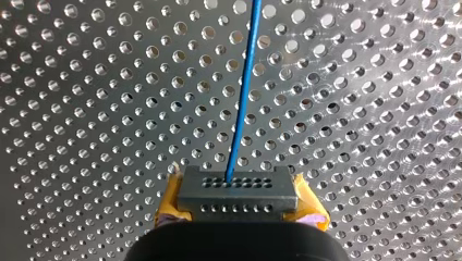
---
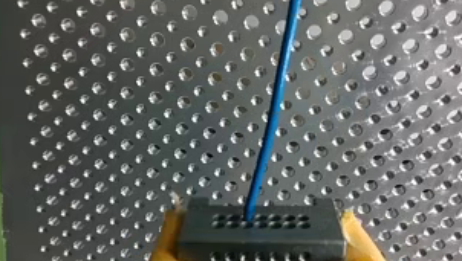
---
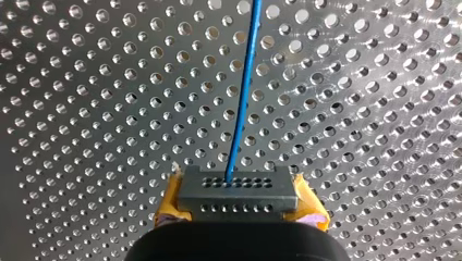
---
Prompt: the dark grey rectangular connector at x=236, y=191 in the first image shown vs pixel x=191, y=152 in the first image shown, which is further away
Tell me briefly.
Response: Pixel x=191, y=152 in the first image shown sits farther back.

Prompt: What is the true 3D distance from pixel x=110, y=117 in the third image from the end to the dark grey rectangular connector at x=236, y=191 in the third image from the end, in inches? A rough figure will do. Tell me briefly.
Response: Roughly 7 inches.

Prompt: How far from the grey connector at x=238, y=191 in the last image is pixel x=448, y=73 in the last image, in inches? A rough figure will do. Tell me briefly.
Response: Around 8 inches.

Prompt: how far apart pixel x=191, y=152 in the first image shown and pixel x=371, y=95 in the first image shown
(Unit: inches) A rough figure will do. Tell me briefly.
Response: Approximately 6 inches.

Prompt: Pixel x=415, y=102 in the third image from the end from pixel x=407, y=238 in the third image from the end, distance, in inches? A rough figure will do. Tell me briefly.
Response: Somewhere around 5 inches.

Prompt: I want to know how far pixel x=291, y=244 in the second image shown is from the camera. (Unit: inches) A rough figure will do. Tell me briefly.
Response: It's about 4 inches away.

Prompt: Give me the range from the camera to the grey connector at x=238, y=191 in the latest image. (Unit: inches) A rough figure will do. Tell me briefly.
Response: It's about 5 inches away.

